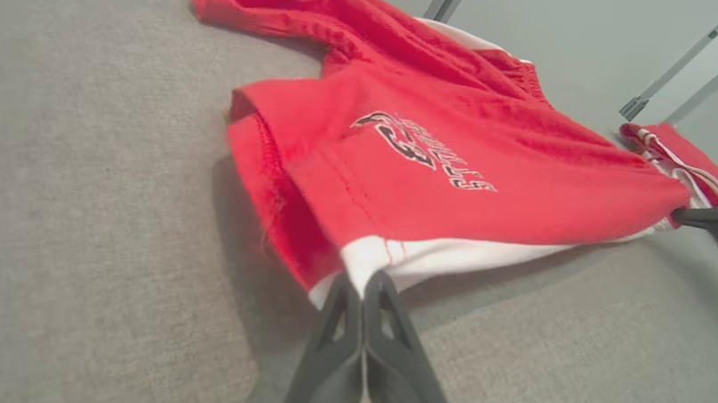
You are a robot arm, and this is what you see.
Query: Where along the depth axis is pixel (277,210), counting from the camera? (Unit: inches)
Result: 5.6 inches
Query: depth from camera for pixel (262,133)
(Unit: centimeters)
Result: 16.4 centimeters
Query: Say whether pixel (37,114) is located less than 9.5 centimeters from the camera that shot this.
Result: Nope
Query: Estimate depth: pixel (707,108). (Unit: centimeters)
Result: 117.1 centimeters
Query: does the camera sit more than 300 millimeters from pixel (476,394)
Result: Nope
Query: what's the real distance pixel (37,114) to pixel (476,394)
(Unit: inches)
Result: 7.6 inches
